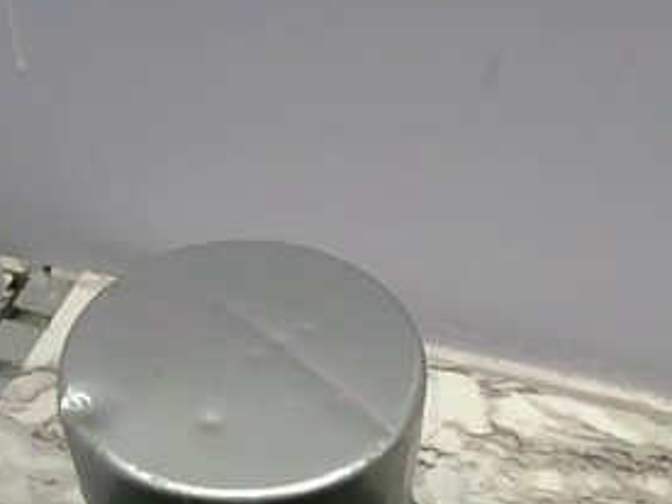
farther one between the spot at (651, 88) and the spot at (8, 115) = the spot at (8, 115)
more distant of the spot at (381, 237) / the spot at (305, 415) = the spot at (381, 237)
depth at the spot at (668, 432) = 371 millimeters
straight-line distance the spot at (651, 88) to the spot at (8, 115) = 241 millimeters
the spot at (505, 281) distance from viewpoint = 378 millimeters
